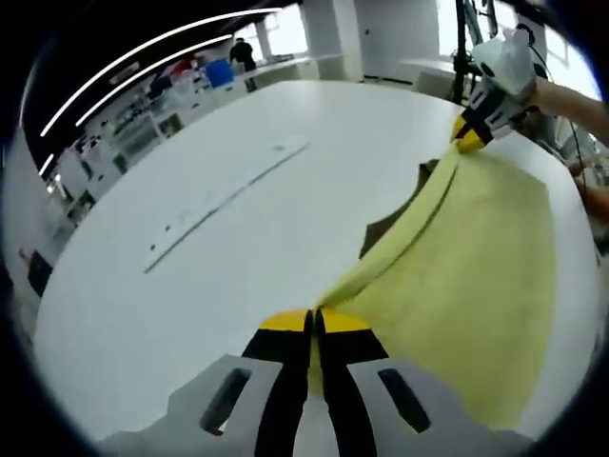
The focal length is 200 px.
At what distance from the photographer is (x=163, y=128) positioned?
1.409 meters

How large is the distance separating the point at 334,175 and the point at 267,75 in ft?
10.267

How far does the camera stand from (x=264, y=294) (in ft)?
0.489

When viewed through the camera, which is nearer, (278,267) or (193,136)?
(278,267)

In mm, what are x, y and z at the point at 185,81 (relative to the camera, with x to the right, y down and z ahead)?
(-1247, -1389, 1300)

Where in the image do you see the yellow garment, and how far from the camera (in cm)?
(466, 276), 12.1 cm

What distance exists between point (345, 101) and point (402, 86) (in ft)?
13.632

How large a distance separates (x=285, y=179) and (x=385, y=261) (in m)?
0.155

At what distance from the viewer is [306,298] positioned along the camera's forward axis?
14.3cm

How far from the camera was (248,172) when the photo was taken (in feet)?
0.873

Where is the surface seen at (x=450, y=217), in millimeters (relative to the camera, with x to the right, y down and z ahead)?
(130, -6, 160)

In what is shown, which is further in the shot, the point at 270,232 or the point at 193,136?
the point at 193,136

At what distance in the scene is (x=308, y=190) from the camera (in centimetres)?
22.0

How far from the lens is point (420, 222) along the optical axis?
0.524ft

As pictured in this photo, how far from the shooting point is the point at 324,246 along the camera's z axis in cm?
17.1

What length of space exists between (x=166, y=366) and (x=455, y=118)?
0.608 metres

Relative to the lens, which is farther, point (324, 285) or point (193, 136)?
point (193, 136)

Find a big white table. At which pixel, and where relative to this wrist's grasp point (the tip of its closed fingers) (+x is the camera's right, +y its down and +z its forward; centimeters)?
[238, 209], offset (-8.2, -6.6, 9.5)

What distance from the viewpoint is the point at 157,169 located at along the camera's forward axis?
1.244 feet

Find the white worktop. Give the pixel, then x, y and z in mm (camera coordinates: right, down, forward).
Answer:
(190, 286), at (-117, 60, 162)
